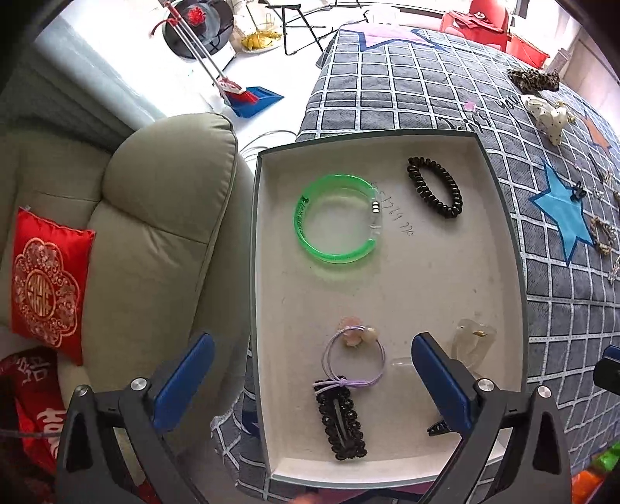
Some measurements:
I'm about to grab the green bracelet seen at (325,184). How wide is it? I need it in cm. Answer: 7.4 centimetres
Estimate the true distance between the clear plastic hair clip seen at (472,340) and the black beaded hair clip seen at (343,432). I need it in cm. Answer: 12.8 centimetres
